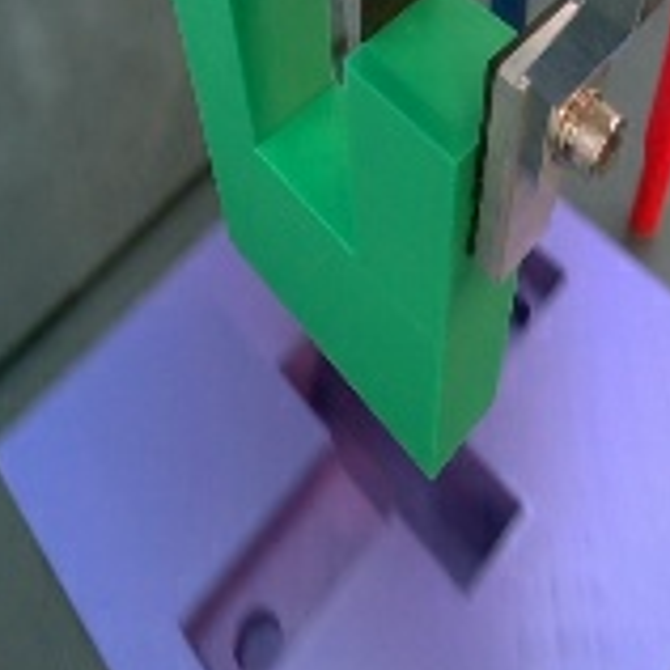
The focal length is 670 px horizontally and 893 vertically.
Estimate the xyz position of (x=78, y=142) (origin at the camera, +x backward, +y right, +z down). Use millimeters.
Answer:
(-365, -135, -77)

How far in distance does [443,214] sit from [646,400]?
162 mm

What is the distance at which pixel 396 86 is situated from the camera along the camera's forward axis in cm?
12.6

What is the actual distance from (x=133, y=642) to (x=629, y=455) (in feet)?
0.612

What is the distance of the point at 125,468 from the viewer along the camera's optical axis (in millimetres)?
268

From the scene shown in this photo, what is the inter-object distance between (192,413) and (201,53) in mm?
122

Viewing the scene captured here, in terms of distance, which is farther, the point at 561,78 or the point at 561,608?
the point at 561,608

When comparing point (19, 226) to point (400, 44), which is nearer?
point (400, 44)

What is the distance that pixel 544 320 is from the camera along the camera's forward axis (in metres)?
0.270

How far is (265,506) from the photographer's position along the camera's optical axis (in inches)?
10.02

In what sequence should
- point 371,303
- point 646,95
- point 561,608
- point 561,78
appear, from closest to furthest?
1. point 561,78
2. point 371,303
3. point 561,608
4. point 646,95

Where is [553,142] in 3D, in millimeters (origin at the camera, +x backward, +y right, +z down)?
(-109, 37, -25)

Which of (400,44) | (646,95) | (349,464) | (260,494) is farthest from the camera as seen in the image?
(646,95)

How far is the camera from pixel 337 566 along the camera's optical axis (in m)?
0.262

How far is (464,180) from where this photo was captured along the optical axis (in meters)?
0.122

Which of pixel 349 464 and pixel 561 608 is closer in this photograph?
pixel 561 608

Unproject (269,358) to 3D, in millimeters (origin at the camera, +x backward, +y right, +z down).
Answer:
(-280, -26, 7)

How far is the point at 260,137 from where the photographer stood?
0.186m

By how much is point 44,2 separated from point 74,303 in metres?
0.118

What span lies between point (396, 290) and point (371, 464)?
0.151 m

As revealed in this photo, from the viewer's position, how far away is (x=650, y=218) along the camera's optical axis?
33.4 centimetres

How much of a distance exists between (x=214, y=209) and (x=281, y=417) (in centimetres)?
15.2

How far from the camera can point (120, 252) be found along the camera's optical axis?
0.385 m
